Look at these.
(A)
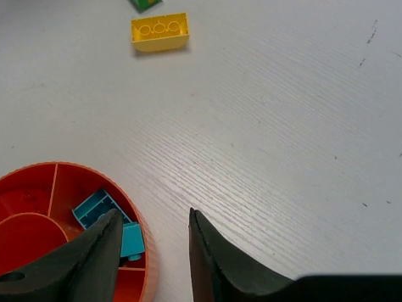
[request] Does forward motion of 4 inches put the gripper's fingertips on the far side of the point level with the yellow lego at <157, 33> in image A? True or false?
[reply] False.
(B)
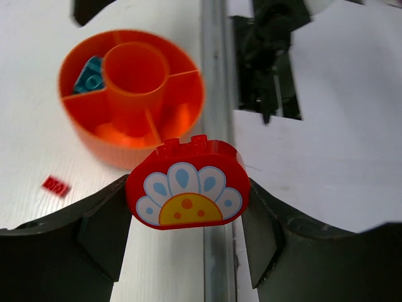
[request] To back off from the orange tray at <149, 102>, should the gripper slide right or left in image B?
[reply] Right.
